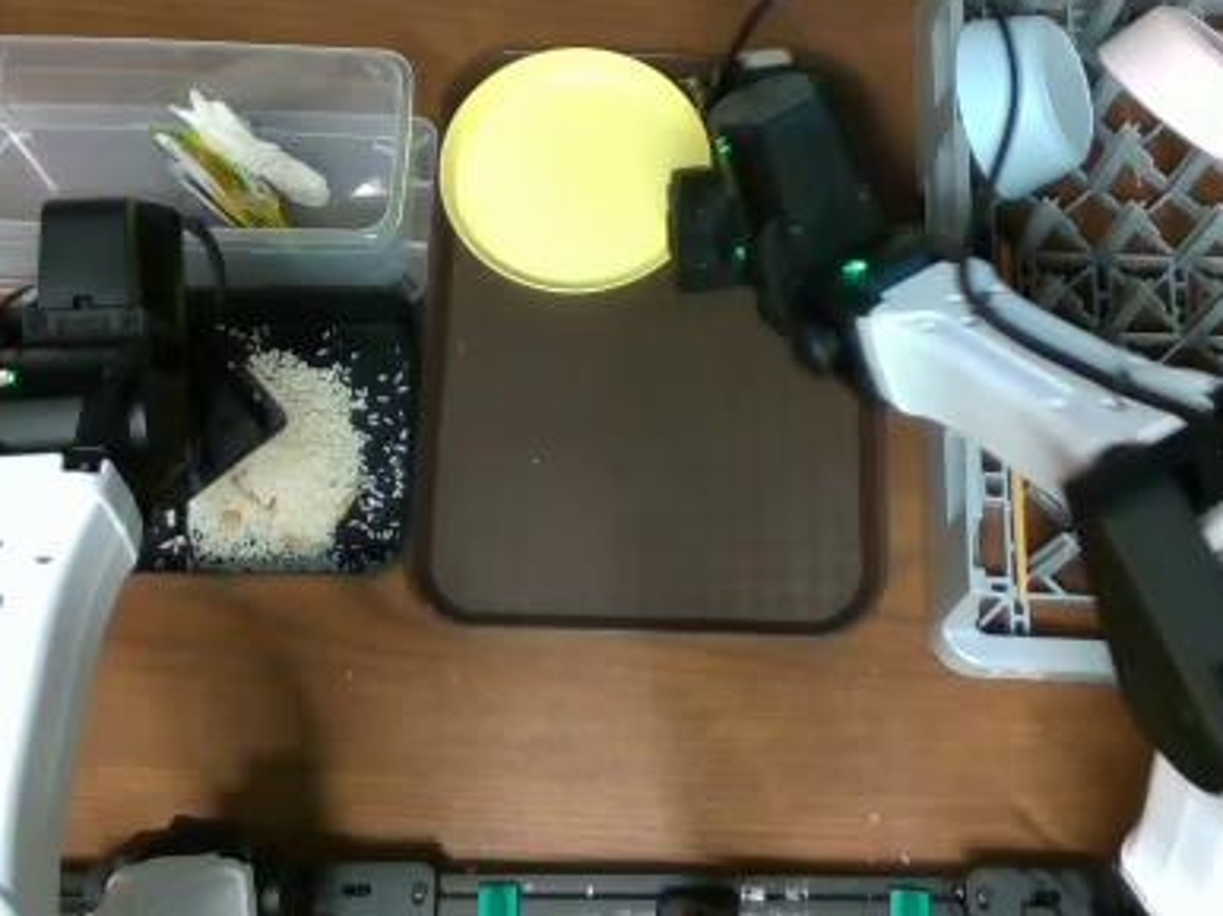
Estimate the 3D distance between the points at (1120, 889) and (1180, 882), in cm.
6.5
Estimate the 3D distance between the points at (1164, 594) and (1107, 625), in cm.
4.6
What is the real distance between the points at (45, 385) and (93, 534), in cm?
6.4
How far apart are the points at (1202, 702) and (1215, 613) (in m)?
0.029
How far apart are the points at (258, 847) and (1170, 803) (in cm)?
41.6
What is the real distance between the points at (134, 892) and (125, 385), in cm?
24.5
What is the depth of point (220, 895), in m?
0.653
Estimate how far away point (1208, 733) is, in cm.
47.9
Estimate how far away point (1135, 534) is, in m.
0.474
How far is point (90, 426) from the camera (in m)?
0.526
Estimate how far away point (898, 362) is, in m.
0.641
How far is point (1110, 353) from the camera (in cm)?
55.3
